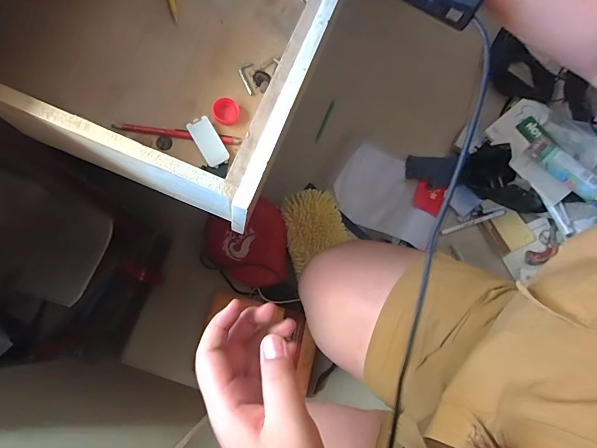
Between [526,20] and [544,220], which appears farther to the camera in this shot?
[544,220]

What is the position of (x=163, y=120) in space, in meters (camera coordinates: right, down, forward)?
(-0.163, -0.125, 0.452)

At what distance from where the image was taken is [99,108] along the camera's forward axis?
1.424 ft

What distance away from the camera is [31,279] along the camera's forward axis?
2.169 ft

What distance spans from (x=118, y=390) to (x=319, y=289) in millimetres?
354

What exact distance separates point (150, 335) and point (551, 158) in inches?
38.56

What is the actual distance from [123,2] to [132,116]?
149 millimetres

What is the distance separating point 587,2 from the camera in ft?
0.955

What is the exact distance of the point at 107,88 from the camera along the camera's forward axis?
1.434 feet

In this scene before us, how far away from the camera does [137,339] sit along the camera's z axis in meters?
0.766

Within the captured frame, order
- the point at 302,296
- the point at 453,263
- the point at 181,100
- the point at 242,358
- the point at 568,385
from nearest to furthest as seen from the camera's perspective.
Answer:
1. the point at 568,385
2. the point at 242,358
3. the point at 181,100
4. the point at 453,263
5. the point at 302,296

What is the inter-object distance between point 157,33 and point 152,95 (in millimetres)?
87

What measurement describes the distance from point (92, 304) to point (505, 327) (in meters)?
0.743

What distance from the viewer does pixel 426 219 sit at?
909mm

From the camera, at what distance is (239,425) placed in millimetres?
238

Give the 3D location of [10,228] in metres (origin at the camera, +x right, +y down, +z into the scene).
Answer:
(-0.625, 0.011, 0.812)

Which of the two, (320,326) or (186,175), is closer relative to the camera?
(186,175)

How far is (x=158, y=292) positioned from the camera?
2.800 ft

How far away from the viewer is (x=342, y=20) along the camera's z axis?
0.664m

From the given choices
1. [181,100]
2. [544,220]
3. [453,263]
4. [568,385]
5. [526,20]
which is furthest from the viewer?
[544,220]

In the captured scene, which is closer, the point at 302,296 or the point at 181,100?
the point at 181,100

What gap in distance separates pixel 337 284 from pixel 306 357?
338 mm

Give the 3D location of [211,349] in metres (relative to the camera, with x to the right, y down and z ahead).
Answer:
(-0.061, 0.088, 0.262)
